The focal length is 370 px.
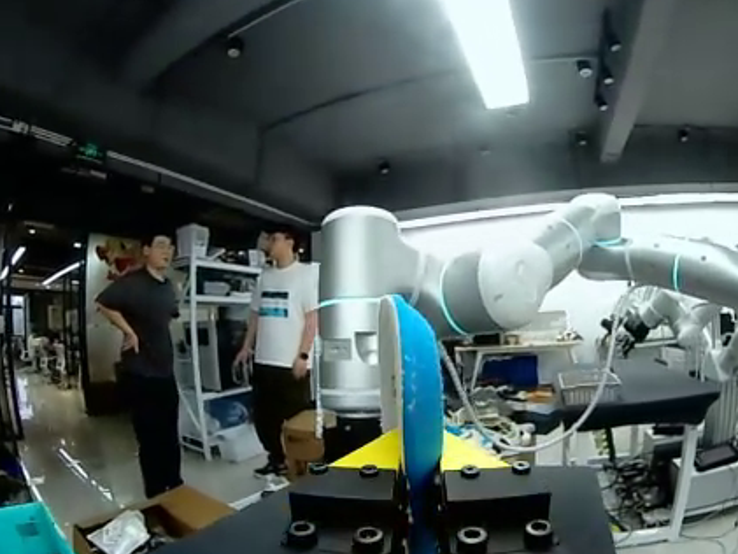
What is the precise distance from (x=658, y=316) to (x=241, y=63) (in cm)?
354.5

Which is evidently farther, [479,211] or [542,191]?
[479,211]

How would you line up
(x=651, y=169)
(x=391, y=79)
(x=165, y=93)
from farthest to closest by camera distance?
1. (x=651, y=169)
2. (x=391, y=79)
3. (x=165, y=93)

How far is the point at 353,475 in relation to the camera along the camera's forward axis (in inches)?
3.22

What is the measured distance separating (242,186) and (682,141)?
220.98 inches

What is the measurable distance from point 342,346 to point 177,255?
3.36 m

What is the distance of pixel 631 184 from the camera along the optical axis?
3.73 meters

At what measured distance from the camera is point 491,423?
1.56 m

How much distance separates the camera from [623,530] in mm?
1135

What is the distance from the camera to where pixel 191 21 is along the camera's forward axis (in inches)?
72.98

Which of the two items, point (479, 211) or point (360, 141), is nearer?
point (360, 141)

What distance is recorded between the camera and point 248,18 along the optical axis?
2.25 m

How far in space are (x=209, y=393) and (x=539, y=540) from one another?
3.32 m

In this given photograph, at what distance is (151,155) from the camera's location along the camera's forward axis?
2860 mm

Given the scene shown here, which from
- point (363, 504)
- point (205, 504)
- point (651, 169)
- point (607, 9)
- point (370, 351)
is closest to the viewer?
point (363, 504)

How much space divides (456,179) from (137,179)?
12.763 feet

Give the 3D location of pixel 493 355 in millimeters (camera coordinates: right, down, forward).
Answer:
(1597, 1009, 4525)

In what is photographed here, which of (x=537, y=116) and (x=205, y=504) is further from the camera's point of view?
(x=537, y=116)

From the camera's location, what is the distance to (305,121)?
3.90 meters

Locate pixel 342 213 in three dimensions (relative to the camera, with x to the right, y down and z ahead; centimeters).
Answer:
(-3.1, -7.4, 42.6)

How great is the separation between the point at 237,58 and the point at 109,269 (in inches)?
84.30

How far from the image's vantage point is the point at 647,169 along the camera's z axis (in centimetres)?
362.4

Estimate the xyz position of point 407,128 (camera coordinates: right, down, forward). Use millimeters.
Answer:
(413, -1756, 4127)
